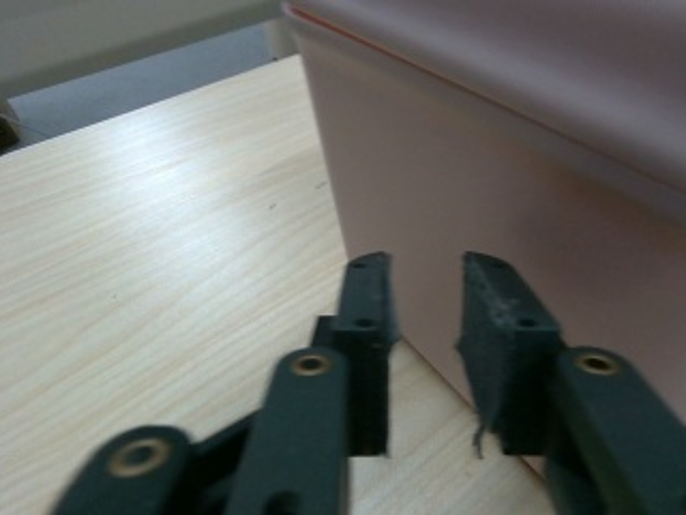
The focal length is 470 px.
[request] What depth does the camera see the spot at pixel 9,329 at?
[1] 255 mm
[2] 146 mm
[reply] [1]
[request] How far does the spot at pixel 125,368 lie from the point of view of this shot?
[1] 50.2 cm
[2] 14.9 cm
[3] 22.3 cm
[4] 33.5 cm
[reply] [3]
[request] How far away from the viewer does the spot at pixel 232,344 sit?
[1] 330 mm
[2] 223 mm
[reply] [2]
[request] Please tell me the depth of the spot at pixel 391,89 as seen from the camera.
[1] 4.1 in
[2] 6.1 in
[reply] [1]
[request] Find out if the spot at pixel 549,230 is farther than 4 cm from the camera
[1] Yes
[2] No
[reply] [1]
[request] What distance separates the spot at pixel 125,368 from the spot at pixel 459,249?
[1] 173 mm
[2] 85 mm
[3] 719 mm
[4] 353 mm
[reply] [1]
